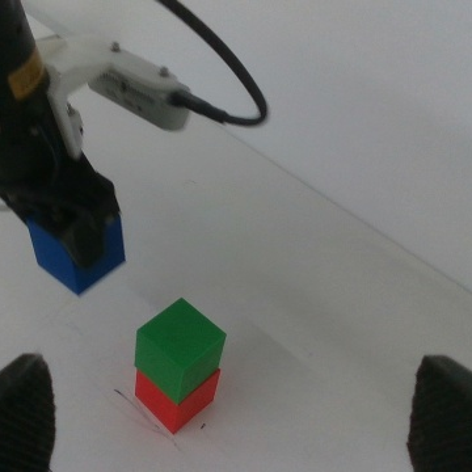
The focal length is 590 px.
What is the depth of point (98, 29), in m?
0.940
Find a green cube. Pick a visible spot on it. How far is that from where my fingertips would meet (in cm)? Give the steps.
Where the fingertips would meet: pixel (232, 398), depth ≈ 11.9 cm
Green cube: pixel (180, 345), depth ≈ 44.0 cm
Ahead = object depth − fingertip depth = 44.0 − 11.9 = 32.1 cm
Right of the fingertips ≈ -1.9 cm
Down from the fingertips ≈ 4.7 cm
Distance = √(ahead² + right² + down²) = √(32.1² + (-1.9)² + 4.7²) = 32.5 cm
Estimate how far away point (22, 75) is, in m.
0.290
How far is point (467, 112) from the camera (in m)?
0.583
